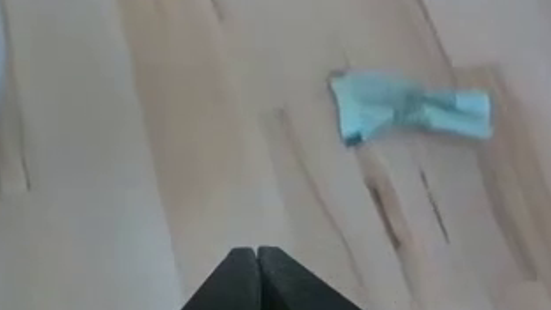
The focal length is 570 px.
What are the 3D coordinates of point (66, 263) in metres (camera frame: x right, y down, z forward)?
(-0.070, 0.036, 0.183)

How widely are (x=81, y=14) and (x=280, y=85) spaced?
0.084 m

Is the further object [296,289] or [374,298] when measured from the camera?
[374,298]

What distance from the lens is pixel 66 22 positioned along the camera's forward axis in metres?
0.217

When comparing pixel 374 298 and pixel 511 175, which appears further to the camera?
pixel 511 175

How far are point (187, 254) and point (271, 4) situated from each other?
4.42 inches

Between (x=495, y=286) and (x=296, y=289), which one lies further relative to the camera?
(x=495, y=286)

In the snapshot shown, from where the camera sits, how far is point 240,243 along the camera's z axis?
0.200 metres

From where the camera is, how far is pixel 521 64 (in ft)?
0.852

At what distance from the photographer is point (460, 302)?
21.2 cm

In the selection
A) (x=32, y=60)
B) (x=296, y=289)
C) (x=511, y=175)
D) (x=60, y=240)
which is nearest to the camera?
(x=296, y=289)

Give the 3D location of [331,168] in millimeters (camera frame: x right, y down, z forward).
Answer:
(20, 5, 220)

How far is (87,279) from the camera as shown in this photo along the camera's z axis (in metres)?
0.183

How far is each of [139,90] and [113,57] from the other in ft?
0.058

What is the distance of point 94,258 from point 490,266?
143 millimetres

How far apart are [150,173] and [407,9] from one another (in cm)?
13.4

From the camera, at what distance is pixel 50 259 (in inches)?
7.17

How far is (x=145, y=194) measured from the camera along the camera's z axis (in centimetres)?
19.8

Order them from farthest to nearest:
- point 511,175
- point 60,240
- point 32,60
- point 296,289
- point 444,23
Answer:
point 444,23 > point 511,175 > point 32,60 > point 60,240 > point 296,289

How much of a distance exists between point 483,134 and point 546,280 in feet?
0.192

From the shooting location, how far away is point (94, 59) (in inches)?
8.42

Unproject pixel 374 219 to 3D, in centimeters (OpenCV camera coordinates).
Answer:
(3.5, 2.4, 21.6)

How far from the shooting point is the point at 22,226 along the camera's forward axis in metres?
0.184
